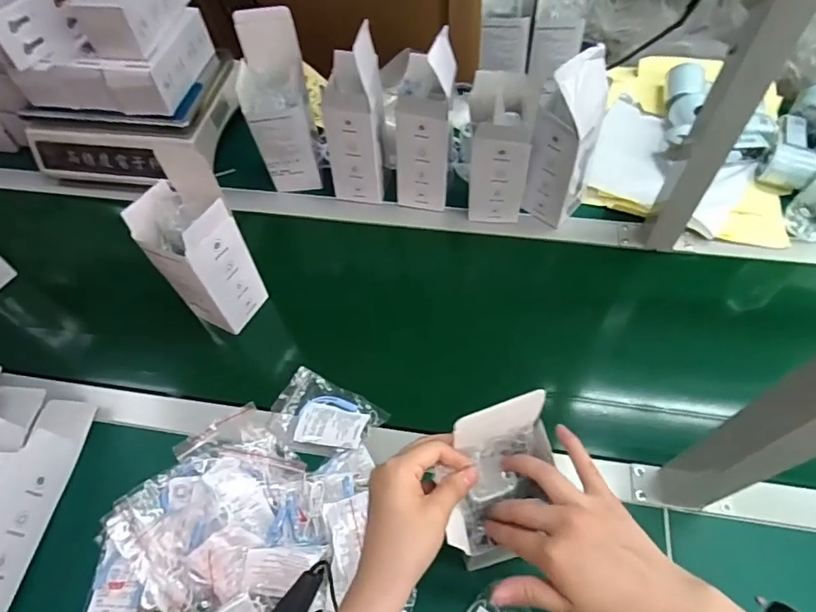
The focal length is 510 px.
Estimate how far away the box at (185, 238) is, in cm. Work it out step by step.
Edge pixels: (154, 148), (238, 334)
Actual size ≈ 24.1 cm
Apparent size = sqrt((238 - 154)^2 + (334 - 148)^2) = 204 px
Depth = focal length * actual size / apparent size = 510 * 24.1 / 204 = 60.2 cm
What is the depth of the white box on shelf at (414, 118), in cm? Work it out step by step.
Edge pixels: (445, 25), (429, 210)
Actual size ≈ 25.0 cm
Apparent size = sqrt((445 - 429)^2 + (210 - 25)^2) = 186 px
Depth = focal length * actual size / apparent size = 510 * 25.0 / 186 = 68.5 cm
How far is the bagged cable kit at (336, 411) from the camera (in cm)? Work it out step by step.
Edge pixels: (277, 397), (363, 441)
Actual size ≈ 11.3 cm
Apparent size = sqrt((363 - 277)^2 + (441 - 397)^2) = 97 px
Depth = focal length * actual size / apparent size = 510 * 11.3 / 97 = 59.4 cm
